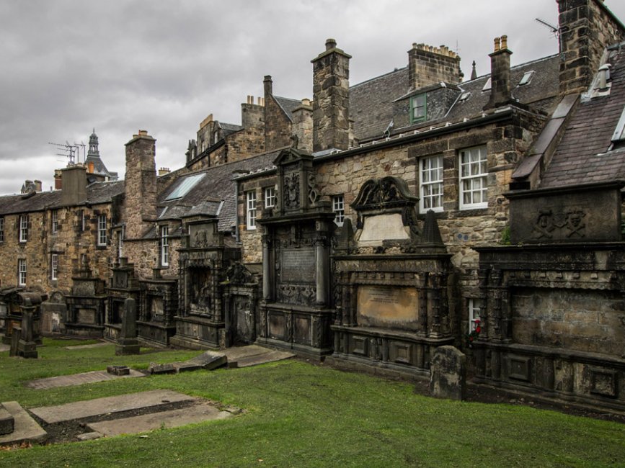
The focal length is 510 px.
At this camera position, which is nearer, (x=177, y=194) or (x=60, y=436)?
(x=60, y=436)

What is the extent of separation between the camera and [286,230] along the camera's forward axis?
51.9ft

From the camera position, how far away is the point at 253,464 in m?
5.81

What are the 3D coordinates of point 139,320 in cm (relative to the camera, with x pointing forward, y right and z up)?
(2315, -804, -400)

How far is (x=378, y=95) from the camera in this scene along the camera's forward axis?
1106 inches

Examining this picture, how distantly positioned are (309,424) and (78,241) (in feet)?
87.7

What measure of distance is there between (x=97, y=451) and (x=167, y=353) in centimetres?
1126

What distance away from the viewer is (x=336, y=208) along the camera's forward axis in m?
15.6

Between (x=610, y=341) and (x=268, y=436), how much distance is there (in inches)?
242

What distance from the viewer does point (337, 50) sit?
1699 cm

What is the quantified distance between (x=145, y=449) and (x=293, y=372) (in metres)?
6.10

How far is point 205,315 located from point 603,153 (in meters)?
13.6

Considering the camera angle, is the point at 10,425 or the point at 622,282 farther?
the point at 622,282

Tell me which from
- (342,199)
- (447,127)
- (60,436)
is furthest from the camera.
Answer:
(342,199)

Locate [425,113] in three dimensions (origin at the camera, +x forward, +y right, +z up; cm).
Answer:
(2274, 496, 532)

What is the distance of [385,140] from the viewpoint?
13686 mm

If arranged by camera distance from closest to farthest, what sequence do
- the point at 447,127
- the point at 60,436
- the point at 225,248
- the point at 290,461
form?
the point at 290,461
the point at 60,436
the point at 447,127
the point at 225,248

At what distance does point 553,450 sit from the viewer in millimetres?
6684

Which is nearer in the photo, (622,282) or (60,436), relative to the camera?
(60,436)

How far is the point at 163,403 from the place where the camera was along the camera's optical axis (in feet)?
29.8

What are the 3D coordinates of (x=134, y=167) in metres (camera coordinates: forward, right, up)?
(27.63, -9.88, 3.70)

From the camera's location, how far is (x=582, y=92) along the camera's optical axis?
13066 millimetres

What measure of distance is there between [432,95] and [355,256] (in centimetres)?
1242
